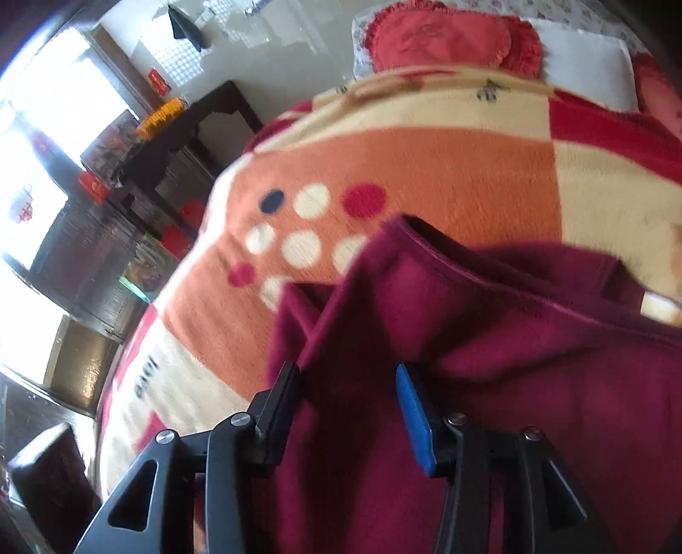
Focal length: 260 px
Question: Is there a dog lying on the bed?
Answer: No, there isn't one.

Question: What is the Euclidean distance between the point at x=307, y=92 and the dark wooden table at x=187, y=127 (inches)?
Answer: around 26.1 inches

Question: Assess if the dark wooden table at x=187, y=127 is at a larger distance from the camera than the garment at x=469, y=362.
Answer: yes

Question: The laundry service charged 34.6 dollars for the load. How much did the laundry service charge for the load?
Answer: 34.6 dollars

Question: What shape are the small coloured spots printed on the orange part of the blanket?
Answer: Round

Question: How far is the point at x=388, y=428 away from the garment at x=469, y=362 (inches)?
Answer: around 1.9 inches

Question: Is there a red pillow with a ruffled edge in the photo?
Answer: Yes, a red pillow with a ruffled edge is near the top.

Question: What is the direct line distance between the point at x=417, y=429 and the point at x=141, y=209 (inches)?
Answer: around 85.3 inches

